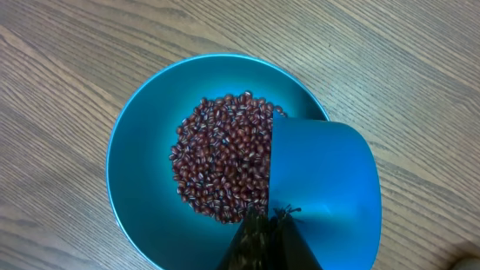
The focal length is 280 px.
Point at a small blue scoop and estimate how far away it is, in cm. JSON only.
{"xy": [323, 168], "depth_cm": 11.3}
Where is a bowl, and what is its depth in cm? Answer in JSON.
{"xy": [180, 239], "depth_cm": 22.9}
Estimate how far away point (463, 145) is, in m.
0.292
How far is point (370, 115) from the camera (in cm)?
29.4
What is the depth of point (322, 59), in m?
0.294
